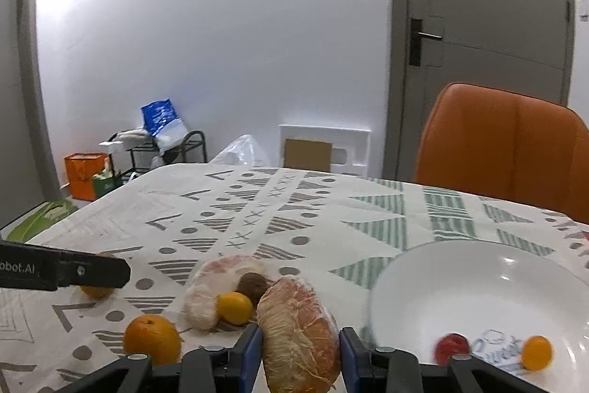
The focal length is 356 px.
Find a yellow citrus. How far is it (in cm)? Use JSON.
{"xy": [235, 308], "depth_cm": 25.9}
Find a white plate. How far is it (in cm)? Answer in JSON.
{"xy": [506, 277], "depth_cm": 27.4}
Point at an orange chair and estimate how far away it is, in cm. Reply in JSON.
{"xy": [513, 149], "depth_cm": 66.5}
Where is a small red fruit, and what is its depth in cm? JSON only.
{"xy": [451, 346], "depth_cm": 21.1}
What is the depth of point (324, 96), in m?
1.633
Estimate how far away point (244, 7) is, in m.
1.488
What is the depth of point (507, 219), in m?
0.415
